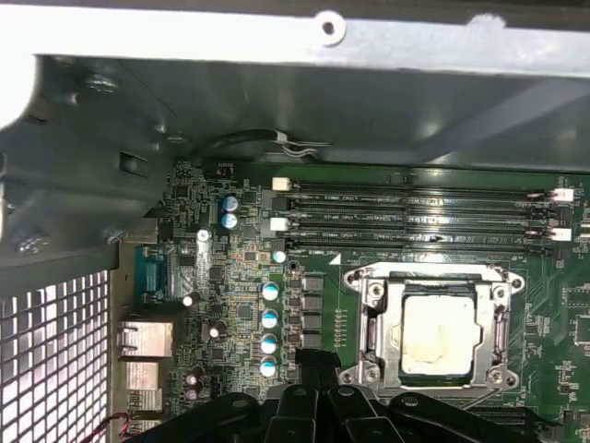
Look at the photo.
I want to know how far the point at <562, 242> is from the camera. Approx. 19.2 cm
Checking: how far is the point at <562, 242> from the point at <166, 240>? Approx. 21.1 cm
How far does the camera sit from the point at <166, 240>? Approx. 19.6 cm
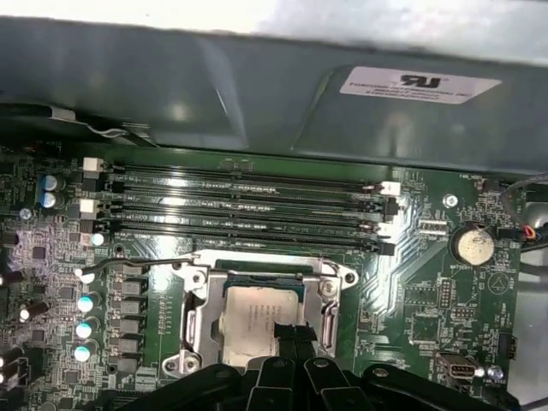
I want to know how far the point at <340, 201> is from the camera. Approx. 18.4 cm
Checking: how far is the point at <340, 201> from the point at <40, 82>? Approx. 13.9 cm
How far does the camera sit from the point at <165, 188>? Approx. 18.3 cm
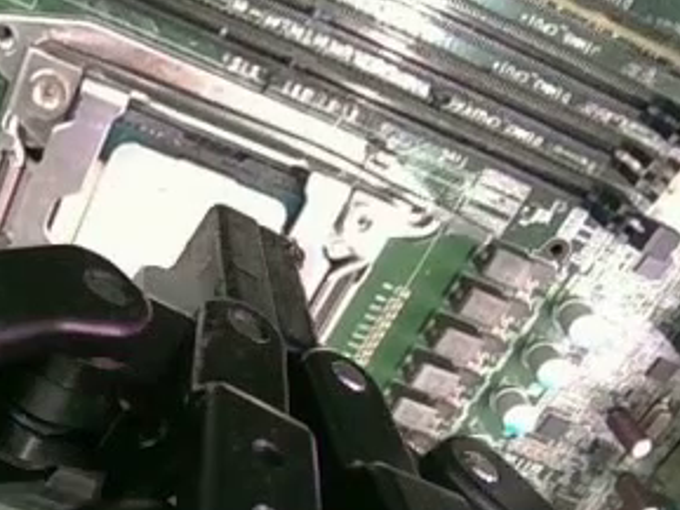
I want to know how far the point at <377, 71> is from the camera. Approx. 19.2 cm
Checking: how far is the point at <177, 64> from the point at <516, 156>? Approx. 7.3 cm
How far does the camera sit from the point at <674, 490>? Approx. 24.4 cm
